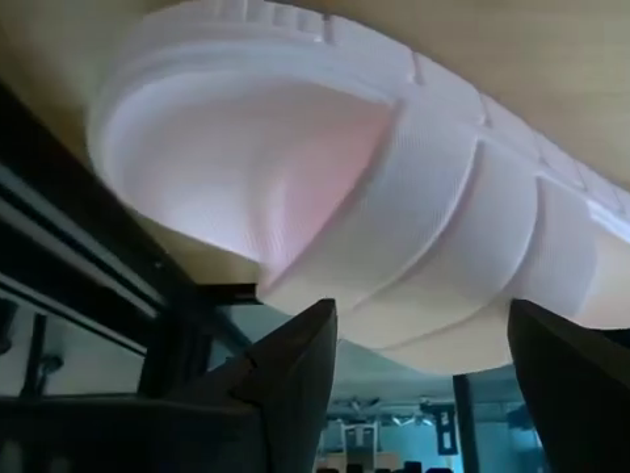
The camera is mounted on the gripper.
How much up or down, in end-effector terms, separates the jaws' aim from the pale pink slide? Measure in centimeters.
Just 4.2 centimetres up.
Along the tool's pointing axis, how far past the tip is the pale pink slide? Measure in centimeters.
2.3 centimetres or so.
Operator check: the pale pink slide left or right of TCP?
Going by the photo, left.
